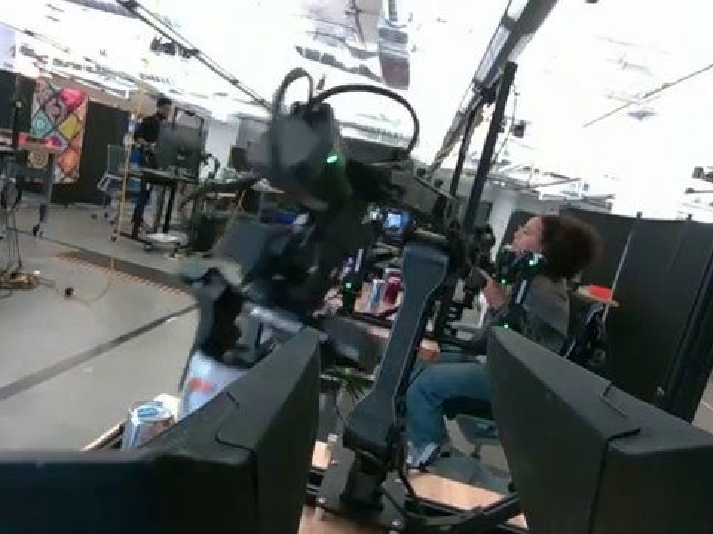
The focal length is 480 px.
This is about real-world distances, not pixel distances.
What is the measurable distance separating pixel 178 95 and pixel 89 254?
1927 mm

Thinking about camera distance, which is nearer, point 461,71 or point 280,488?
point 280,488

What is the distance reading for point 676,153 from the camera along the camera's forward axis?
13.892 feet

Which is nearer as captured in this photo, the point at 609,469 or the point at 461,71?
the point at 609,469

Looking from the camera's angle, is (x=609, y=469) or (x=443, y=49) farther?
(x=443, y=49)

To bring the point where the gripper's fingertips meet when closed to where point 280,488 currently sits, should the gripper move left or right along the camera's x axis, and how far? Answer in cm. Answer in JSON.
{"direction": "left", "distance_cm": 2.2}

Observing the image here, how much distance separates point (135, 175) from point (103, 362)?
3.094 m

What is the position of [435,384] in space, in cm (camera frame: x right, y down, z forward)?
(33.2, 49.3, 200.3)

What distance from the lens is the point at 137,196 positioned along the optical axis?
17.907ft

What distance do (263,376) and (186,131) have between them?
5.718 metres

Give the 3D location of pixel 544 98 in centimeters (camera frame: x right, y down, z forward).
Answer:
(180.8, -162.0, 461.0)

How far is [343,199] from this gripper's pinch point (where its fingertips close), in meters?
0.289

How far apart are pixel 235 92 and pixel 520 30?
3530 mm

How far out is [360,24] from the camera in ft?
14.919

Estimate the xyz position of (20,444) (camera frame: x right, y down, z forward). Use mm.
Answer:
(-1393, 736, 1971)

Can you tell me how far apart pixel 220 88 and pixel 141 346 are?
3177 millimetres

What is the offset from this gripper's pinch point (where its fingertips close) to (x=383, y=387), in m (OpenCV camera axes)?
(0.028, 0.147, 0.554)

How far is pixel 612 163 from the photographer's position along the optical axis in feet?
14.892

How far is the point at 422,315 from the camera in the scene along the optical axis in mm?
650

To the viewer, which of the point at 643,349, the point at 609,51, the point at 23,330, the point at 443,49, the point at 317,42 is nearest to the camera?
the point at 23,330

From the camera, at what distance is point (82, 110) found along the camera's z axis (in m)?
5.168

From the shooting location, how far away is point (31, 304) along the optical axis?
3.408m

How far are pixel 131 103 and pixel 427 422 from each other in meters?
4.825

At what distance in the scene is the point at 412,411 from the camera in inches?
80.42

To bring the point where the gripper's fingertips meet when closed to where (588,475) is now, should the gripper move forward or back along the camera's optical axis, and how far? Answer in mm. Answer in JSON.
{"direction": "back", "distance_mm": 44}

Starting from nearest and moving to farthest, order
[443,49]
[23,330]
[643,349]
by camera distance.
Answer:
[23,330]
[643,349]
[443,49]

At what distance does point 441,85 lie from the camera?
4821 millimetres
